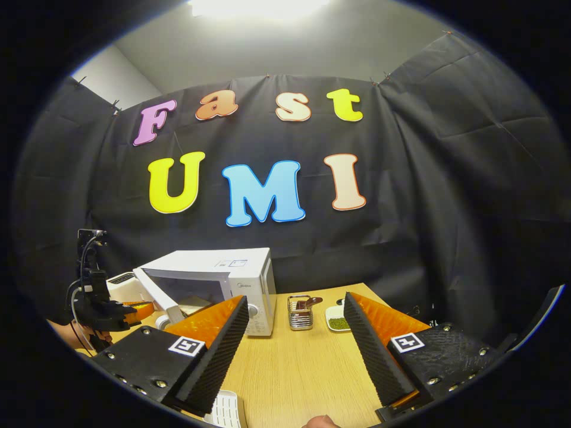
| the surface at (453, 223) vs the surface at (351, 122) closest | the surface at (453, 223) |
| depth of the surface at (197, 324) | 9.1 cm |
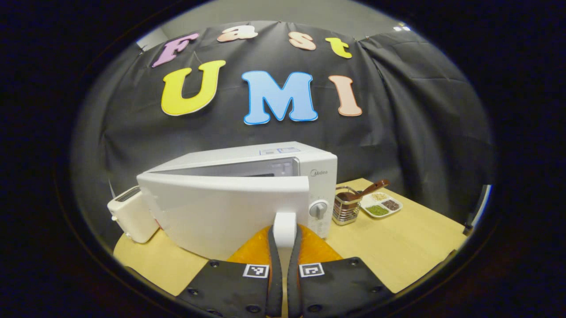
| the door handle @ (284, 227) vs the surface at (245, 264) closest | the surface at (245, 264) |
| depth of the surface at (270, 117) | 61.5 cm |
